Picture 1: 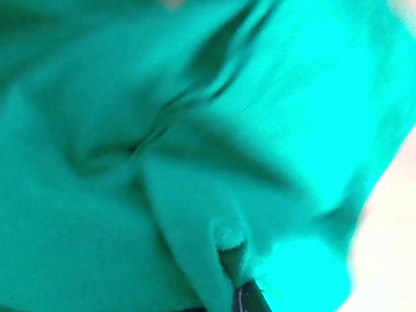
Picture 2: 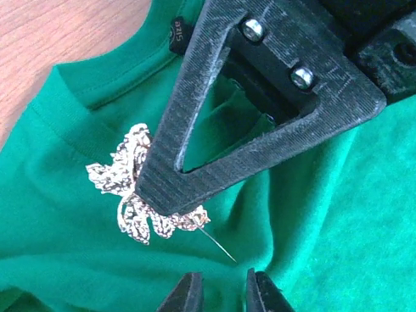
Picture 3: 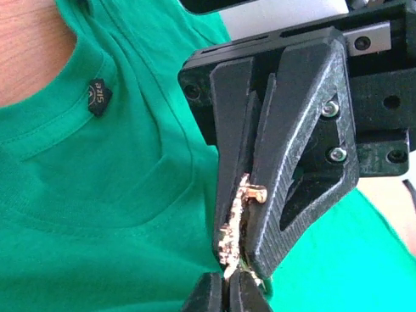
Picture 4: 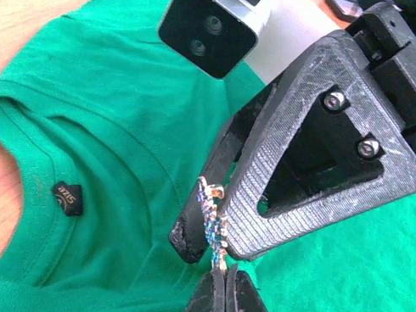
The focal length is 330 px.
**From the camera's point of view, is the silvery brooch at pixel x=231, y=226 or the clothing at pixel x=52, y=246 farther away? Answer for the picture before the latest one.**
The clothing

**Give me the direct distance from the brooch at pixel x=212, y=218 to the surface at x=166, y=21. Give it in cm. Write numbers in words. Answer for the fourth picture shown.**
Ten centimetres

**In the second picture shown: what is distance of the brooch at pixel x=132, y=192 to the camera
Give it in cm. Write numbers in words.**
Eleven centimetres

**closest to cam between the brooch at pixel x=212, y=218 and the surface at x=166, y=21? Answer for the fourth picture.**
The brooch at pixel x=212, y=218

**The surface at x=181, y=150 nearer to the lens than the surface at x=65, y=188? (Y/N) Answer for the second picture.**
Y

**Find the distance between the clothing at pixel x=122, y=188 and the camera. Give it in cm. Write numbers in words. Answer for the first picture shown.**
Sixteen centimetres

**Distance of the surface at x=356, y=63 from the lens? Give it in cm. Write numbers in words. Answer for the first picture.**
Twenty-four centimetres

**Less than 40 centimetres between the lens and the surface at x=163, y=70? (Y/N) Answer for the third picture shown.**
Y

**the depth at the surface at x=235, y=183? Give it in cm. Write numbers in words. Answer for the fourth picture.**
Eleven centimetres

